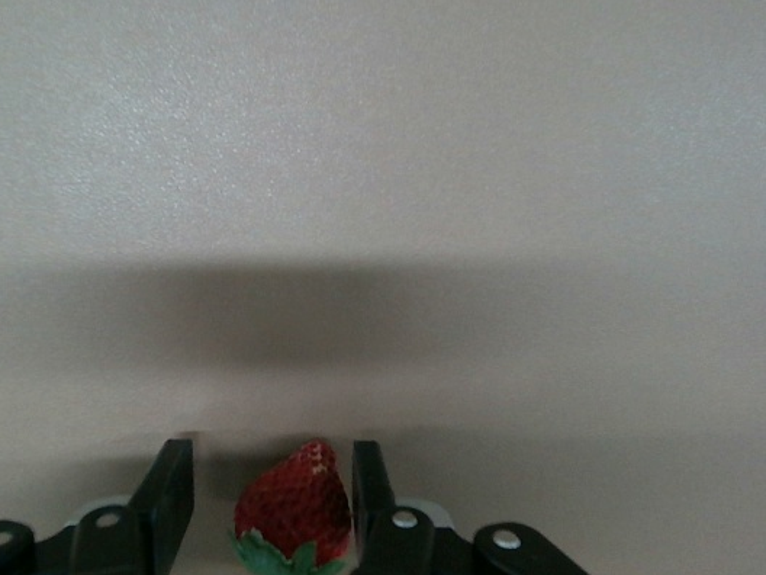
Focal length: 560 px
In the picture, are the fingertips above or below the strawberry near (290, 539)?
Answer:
above
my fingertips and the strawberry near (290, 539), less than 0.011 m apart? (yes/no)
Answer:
no
